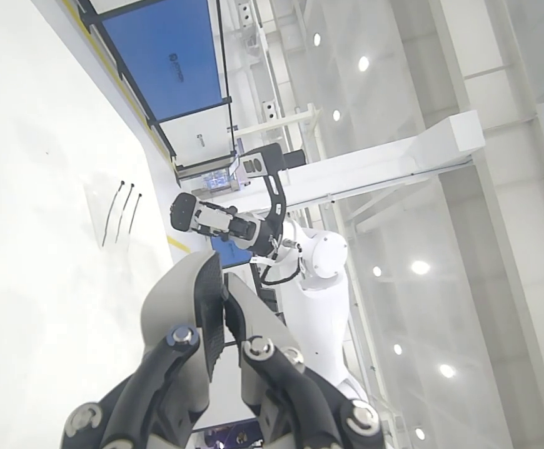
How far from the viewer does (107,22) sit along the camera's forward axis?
1.892 meters

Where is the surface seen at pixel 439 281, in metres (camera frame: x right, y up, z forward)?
(2.131, -0.764, 4.003)

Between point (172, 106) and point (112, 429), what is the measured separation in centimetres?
309.2

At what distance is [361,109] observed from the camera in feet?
15.308

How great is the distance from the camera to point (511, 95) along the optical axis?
10.540ft

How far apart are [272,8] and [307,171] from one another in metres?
3.649

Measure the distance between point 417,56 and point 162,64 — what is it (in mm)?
2957

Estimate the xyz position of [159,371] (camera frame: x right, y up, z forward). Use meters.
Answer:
(-0.032, -0.042, 0.071)

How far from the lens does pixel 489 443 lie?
11.373 ft

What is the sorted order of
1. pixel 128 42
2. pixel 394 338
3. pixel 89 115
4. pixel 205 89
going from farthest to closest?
pixel 394 338
pixel 205 89
pixel 128 42
pixel 89 115

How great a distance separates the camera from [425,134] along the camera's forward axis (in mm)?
3505

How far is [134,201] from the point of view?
54.8 cm

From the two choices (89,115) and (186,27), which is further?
(186,27)

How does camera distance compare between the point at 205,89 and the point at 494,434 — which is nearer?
the point at 205,89

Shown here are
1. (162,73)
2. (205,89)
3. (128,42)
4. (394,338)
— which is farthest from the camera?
(394,338)

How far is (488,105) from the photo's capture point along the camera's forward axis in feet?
10.569

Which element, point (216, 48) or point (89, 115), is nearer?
point (89, 115)

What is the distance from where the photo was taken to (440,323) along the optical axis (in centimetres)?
401.7

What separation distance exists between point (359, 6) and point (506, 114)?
7.912ft

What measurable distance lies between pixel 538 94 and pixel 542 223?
113.7 cm

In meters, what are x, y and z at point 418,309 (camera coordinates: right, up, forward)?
(2.084, -1.252, 4.355)

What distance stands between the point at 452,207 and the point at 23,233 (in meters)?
4.250

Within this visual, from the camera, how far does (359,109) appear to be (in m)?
4.709
